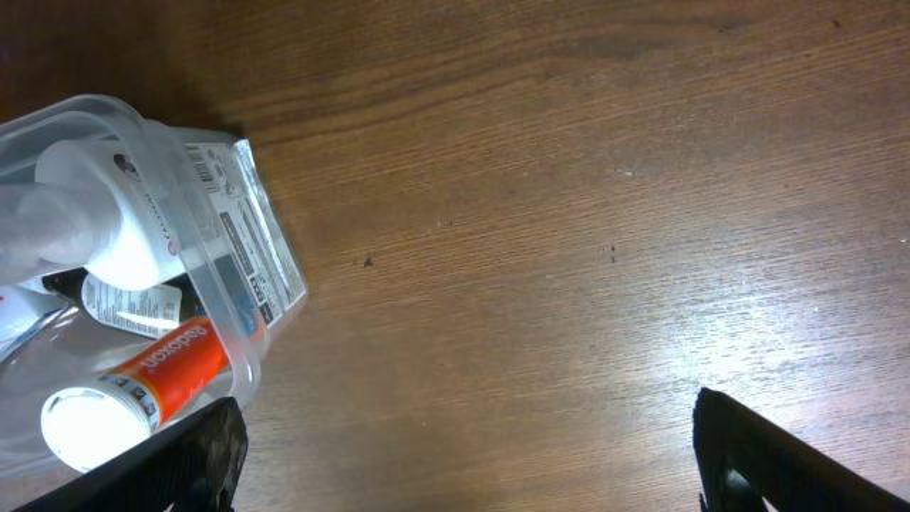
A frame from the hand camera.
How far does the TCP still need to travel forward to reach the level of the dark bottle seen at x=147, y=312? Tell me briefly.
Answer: Around 5.7 in forward.
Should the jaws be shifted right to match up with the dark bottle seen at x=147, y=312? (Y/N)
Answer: N
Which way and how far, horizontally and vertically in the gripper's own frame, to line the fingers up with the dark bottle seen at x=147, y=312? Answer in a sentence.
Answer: The gripper should go 6.6 in left and 2.5 in down.
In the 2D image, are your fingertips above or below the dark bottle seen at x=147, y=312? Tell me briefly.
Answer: The fingertips appear below the dark bottle seen at x=147, y=312 in the 2D image.
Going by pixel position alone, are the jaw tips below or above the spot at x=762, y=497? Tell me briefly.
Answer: The jaw tips appear above the spot at x=762, y=497 in the image.
